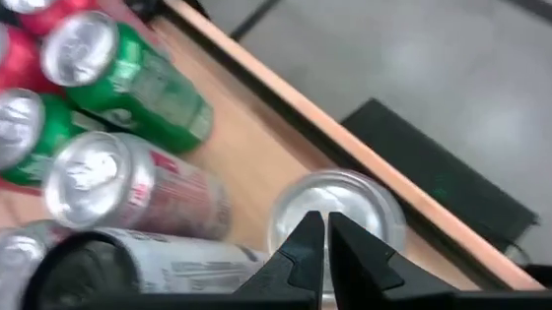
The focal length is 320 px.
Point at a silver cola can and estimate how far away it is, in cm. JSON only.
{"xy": [119, 185], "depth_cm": 16.9}
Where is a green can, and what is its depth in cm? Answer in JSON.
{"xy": [119, 79], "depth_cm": 19.8}
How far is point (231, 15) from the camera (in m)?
1.676
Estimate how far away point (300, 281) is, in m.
0.062
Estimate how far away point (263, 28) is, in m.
1.603
